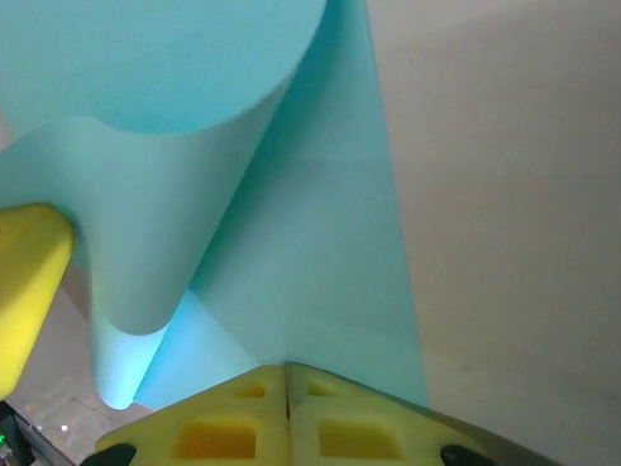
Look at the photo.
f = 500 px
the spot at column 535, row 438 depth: 6.6 centimeters
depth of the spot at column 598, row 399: 5.8 centimeters
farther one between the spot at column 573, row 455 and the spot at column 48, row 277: the spot at column 48, row 277
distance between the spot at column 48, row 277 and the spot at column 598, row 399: 9.8 centimeters
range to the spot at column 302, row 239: 7.6 centimeters
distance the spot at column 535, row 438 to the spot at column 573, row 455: 0.4 centimeters
